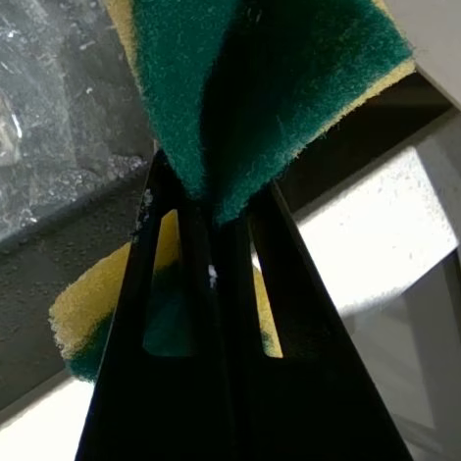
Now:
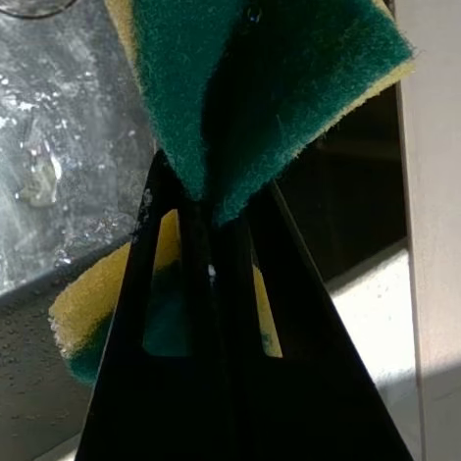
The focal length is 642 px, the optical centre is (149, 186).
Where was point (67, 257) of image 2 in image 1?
[33, 216]
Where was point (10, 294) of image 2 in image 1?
out of view
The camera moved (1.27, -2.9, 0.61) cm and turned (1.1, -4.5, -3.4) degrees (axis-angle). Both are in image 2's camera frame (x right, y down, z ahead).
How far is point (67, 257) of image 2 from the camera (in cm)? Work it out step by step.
Same point in image 1: (33, 216)
Lens distortion: small
Without the rotation = (33, 216) rotated by (-1.1, 4.5, 3.4) degrees = (82, 223)
Shift in y = 223 - 257 = -34 px
Pixels from centre = 223 - 186 = 37 px
Depth = (focal length * move down - pixels from centre * move ahead) / shift = (642 * (-2.9) - 37 * 0.61) / (-34) = (-1861.8 - 22.57) / (-34) = -1884.37 / (-34) = 55.4 cm
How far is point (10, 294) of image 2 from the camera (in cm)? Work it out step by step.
Same point in image 1: out of view, so can't triangulate
Estimated depth ≈ 52.4 cm
